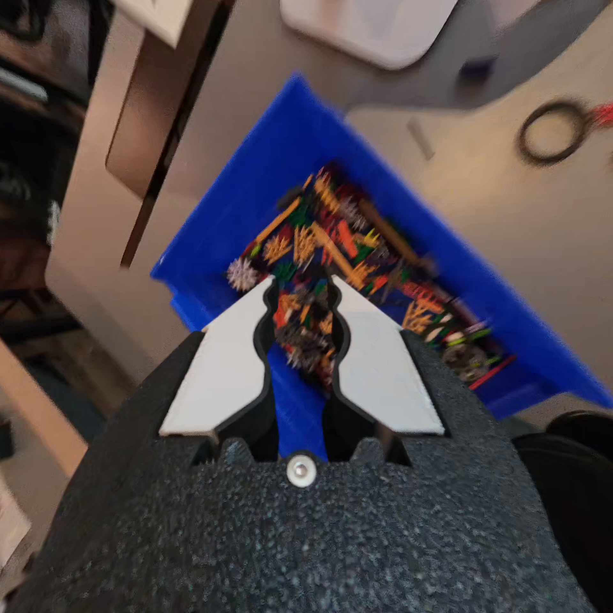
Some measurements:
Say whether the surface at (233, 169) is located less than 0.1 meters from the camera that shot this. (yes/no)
No

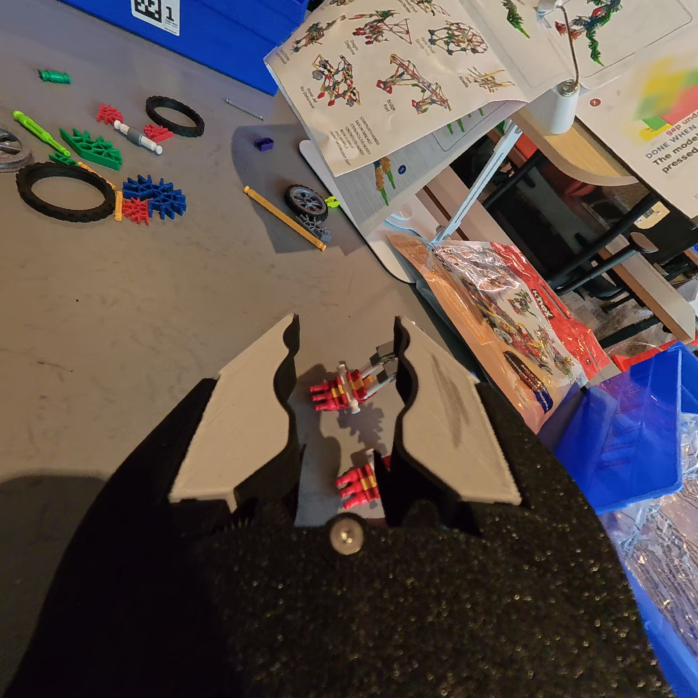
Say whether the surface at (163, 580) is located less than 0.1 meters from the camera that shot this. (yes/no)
Yes

